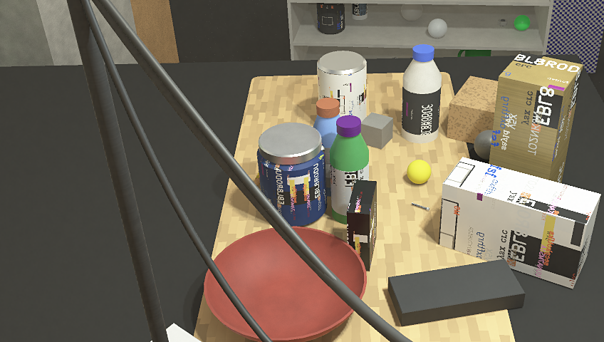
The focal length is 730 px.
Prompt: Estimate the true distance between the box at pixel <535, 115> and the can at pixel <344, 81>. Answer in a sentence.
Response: Measured point to point, the box at pixel <535, 115> and the can at pixel <344, 81> are 312 millimetres apart.

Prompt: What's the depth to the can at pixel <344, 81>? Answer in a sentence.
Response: From where the picture was taken, the can at pixel <344, 81> is about 1067 millimetres away.

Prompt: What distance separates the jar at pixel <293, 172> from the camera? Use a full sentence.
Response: The distance between the camera and the jar at pixel <293, 172> comes out to 890 millimetres.

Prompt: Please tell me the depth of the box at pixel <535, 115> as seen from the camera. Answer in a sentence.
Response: In this image, the depth of the box at pixel <535, 115> is roughly 844 millimetres.

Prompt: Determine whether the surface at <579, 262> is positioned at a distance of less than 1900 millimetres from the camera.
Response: yep

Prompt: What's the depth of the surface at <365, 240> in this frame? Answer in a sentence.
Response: The distance between the lens and the surface at <365, 240> is 843 millimetres.

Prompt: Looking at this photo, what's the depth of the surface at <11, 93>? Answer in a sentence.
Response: The estimated depth of the surface at <11, 93> from the camera is 1298 millimetres.

